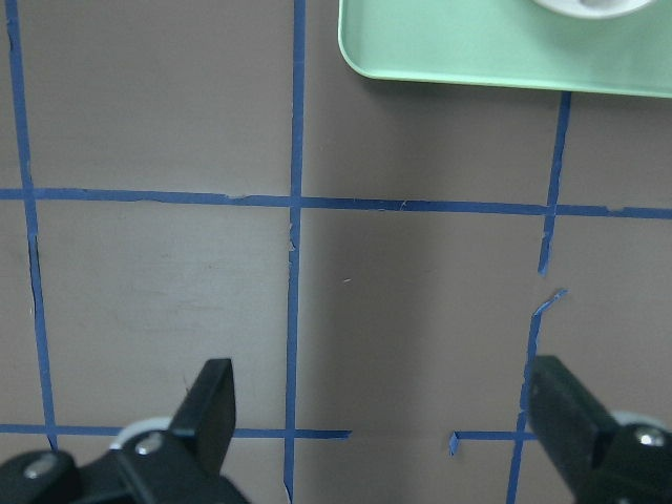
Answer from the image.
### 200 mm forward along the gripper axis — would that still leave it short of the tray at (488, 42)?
Yes.

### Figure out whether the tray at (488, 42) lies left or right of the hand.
I'd say right.

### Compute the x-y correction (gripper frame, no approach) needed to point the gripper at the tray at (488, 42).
Shift 106 mm right and 160 mm up.

